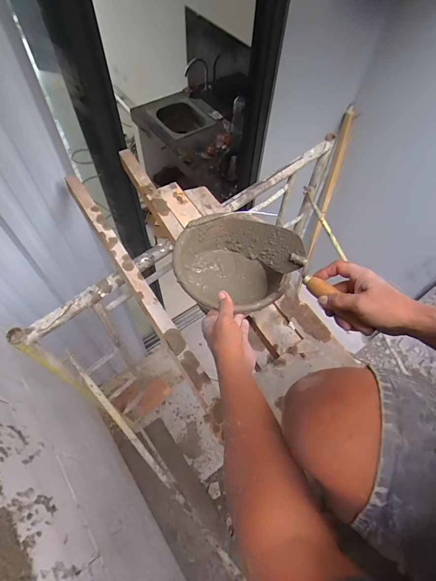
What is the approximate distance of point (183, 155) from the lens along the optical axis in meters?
2.455

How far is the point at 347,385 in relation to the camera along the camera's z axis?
0.290 metres

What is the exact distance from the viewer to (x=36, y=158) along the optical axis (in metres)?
0.934

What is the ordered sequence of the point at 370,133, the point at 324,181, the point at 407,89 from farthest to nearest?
1. the point at 324,181
2. the point at 370,133
3. the point at 407,89

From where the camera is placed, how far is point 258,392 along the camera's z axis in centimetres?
43.1

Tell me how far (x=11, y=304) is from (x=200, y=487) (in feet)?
5.462

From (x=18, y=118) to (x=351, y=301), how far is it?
93.7 centimetres

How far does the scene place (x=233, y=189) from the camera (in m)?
2.252

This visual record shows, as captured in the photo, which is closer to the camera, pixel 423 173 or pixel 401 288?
pixel 423 173

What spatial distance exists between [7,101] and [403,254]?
6.012ft

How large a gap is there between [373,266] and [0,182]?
5.804 feet

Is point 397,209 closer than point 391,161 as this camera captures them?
No

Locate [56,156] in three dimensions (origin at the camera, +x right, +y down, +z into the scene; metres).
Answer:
(-0.489, -0.408, 0.971)

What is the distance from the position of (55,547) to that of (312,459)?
2.667 feet

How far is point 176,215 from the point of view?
928mm

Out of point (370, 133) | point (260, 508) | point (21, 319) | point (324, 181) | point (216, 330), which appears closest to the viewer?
point (260, 508)

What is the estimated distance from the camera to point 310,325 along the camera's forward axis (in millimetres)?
779

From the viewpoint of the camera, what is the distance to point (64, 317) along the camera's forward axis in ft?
2.669

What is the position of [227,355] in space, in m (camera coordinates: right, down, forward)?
(0.013, 0.095, 0.464)

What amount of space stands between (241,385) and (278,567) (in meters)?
0.211

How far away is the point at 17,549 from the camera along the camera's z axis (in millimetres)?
627

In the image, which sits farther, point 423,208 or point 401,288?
point 401,288

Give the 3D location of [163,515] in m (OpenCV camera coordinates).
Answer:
(-0.340, 1.397, 1.987)
